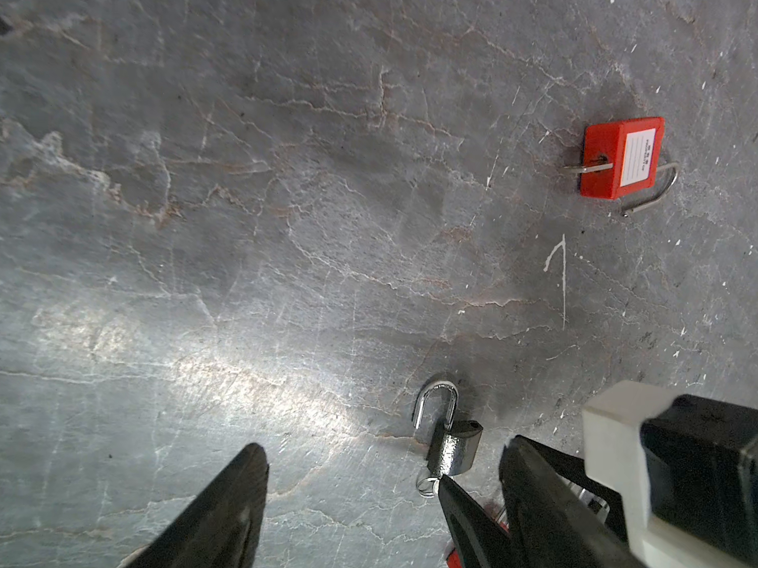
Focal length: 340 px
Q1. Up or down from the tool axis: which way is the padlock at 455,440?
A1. down

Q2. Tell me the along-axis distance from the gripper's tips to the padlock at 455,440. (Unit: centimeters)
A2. 8.2

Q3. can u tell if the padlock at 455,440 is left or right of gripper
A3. right

